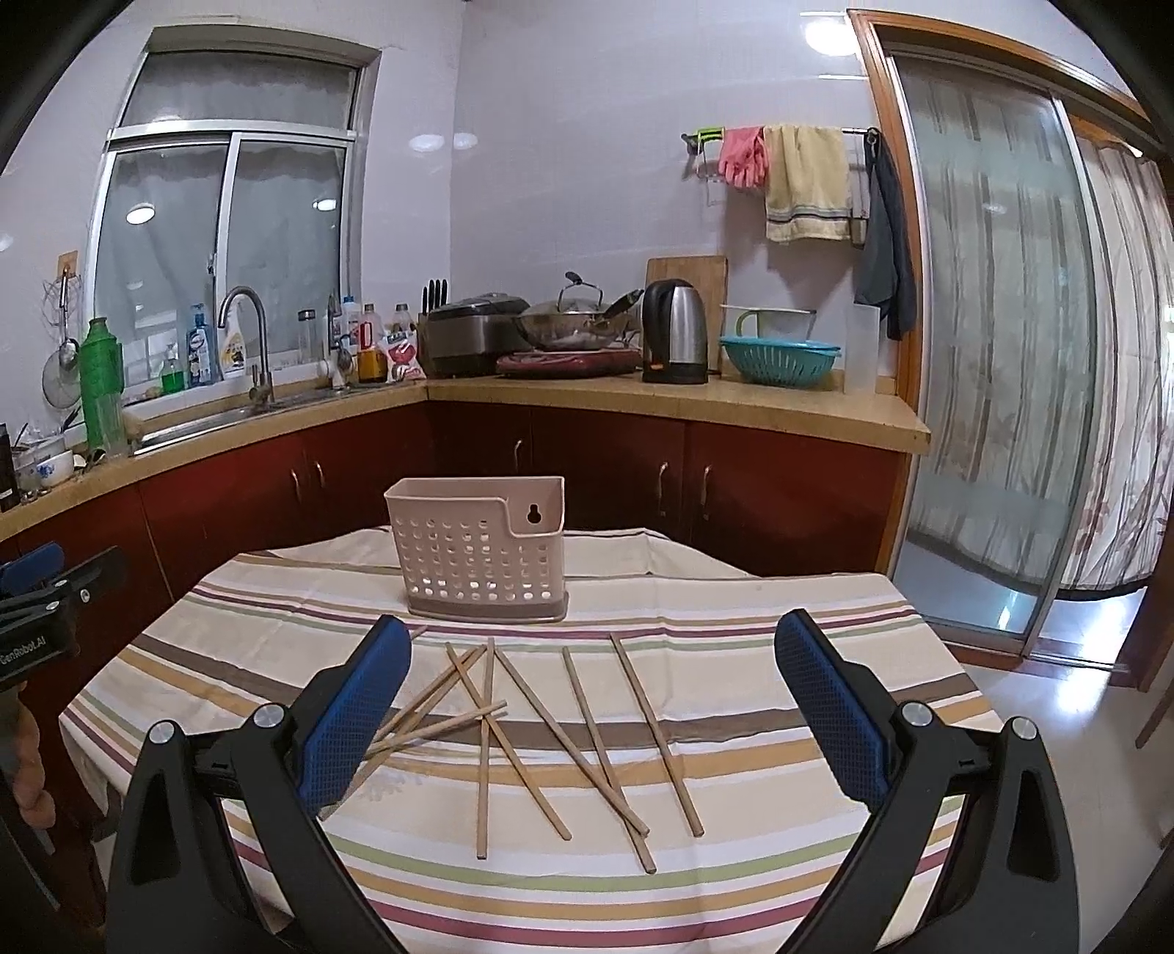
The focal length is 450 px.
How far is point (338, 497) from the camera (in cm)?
94.9
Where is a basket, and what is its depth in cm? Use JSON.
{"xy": [478, 547], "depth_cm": 44.2}
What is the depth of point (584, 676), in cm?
39.3
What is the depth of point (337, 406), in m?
0.90
